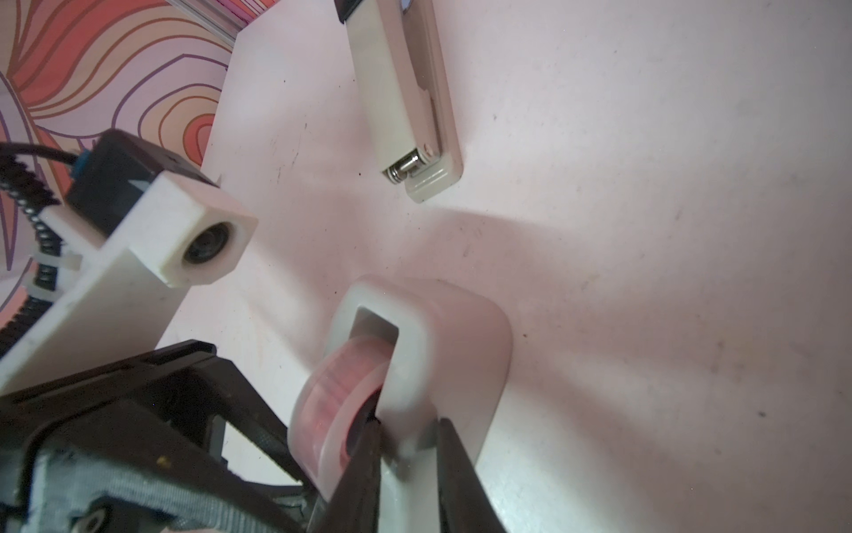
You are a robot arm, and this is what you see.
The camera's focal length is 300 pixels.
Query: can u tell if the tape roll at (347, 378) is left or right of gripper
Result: left
